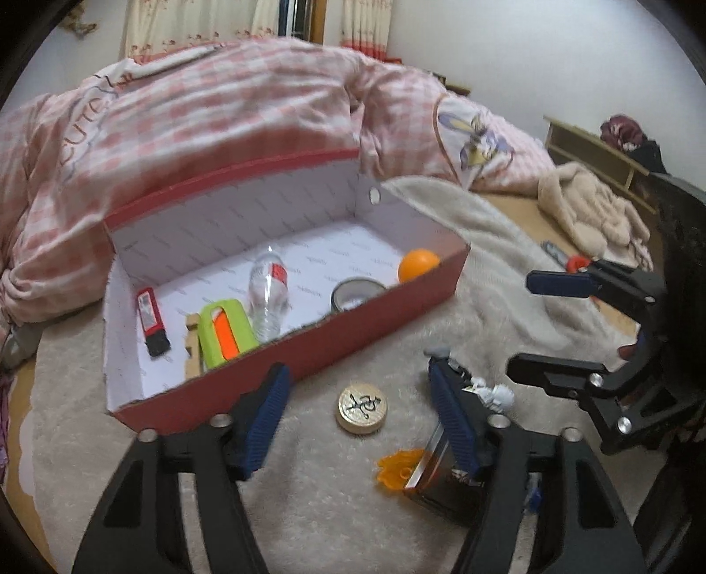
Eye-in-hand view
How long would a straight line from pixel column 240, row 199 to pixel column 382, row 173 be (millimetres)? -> 277 mm
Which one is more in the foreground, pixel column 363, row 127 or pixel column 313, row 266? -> Pixel column 313, row 266
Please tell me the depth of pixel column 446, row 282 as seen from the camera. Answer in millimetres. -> 217 mm
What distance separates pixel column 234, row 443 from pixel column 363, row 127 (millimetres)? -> 505 mm
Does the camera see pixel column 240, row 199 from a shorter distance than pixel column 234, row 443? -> Nope
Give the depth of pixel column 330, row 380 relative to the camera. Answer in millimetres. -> 170 mm
